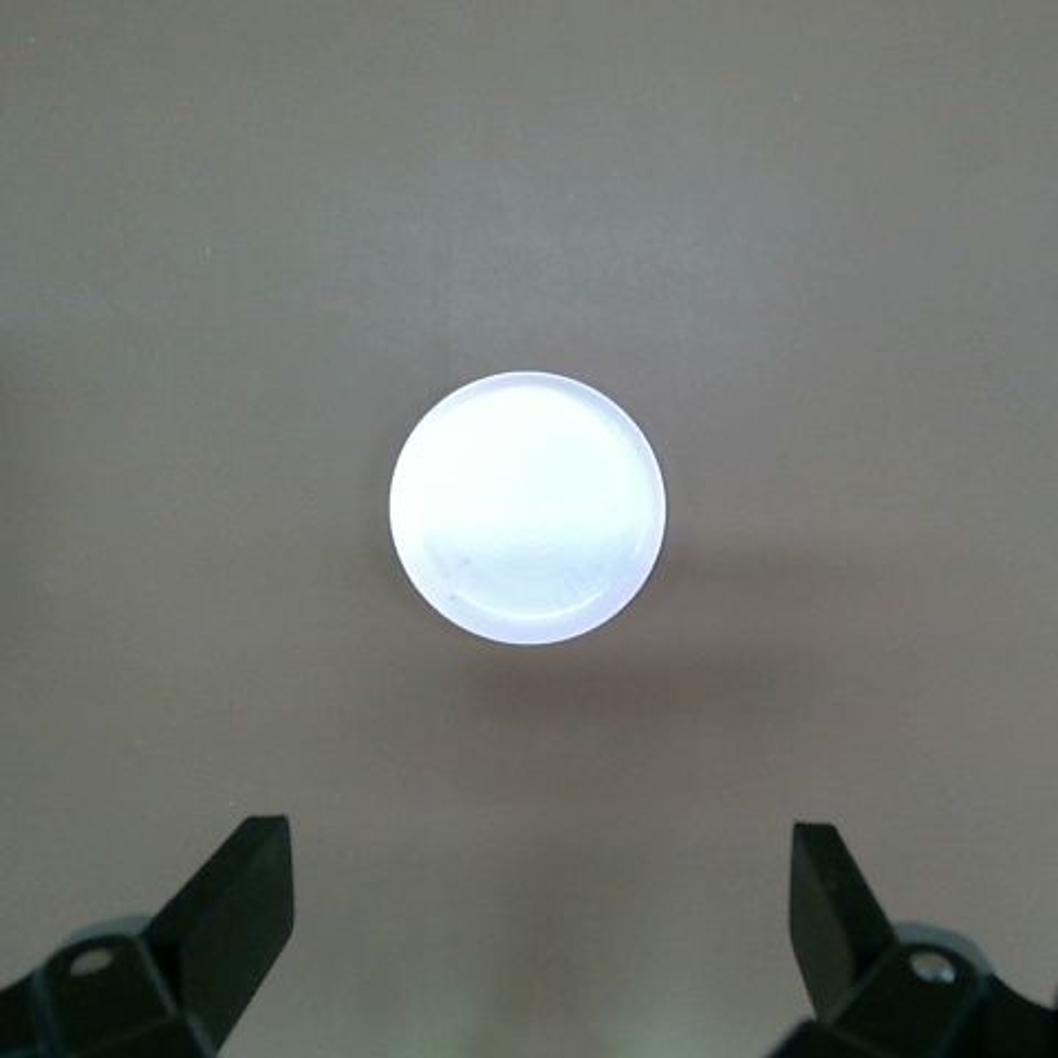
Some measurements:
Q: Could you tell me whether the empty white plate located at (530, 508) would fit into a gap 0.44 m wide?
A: Yep
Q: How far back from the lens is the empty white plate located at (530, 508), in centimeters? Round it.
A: 59 cm
